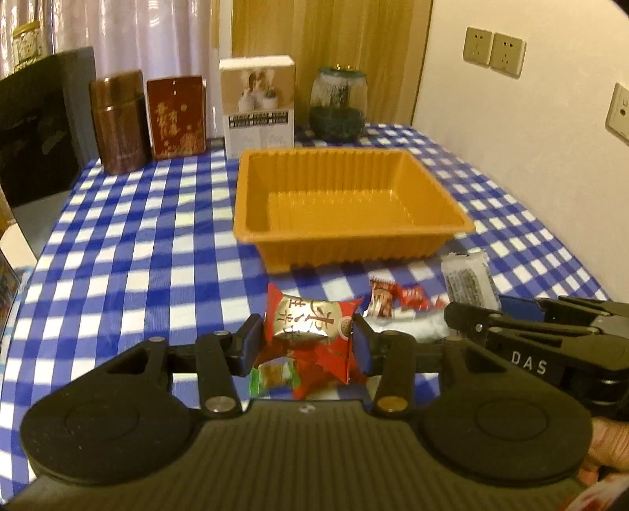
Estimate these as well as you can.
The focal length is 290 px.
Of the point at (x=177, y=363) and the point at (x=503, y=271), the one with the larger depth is the point at (x=503, y=271).
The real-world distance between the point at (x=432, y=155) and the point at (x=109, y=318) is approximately 69 centimeters.
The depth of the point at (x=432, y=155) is 62 centimeters.
